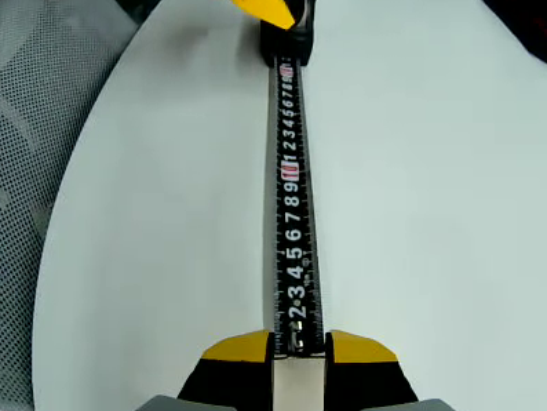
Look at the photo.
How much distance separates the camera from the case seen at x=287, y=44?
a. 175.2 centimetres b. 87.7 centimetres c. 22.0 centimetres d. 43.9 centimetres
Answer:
c.
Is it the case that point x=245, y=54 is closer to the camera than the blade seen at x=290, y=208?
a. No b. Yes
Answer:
a.
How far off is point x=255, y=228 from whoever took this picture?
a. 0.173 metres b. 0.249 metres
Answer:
a.
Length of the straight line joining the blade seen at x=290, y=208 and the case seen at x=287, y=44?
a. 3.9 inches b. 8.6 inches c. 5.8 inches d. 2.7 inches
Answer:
c.
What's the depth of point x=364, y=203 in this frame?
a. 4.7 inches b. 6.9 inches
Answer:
b.
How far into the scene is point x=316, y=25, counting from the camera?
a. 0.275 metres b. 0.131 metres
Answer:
a.
